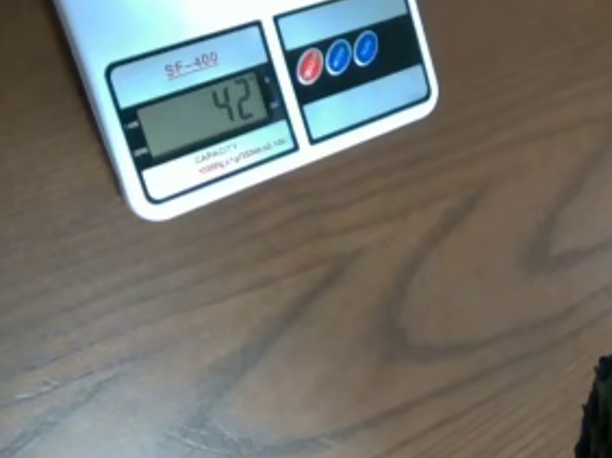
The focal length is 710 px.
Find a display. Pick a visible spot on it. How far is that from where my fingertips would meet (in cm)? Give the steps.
Where the fingertips would meet: at (251, 411), depth ≈ 9.5 cm
Display: at (200, 116), depth ≈ 27.5 cm
Forward = object depth - fingertip depth = 27.5 - 9.5 = 18.0 cm
Right of the fingertips ≈ -2.2 cm
Down from the fingertips ≈ -5.2 cm
Distance = √(forward² + right² + down²) = √(18.0² + (-2.2)² + (-5.2)²) = 18.9 cm
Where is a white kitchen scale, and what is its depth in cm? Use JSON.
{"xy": [239, 14], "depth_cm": 28.2}
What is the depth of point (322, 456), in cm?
29.9
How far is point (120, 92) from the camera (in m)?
0.262
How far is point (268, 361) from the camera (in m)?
0.294
